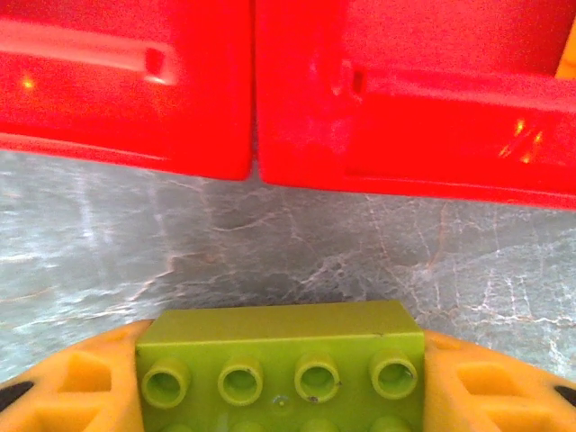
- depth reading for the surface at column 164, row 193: 10.1 centimetres
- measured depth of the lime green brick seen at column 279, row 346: 7.6 centimetres
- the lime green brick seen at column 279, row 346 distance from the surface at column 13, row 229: 8.8 centimetres
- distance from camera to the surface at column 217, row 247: 10.4 centimetres
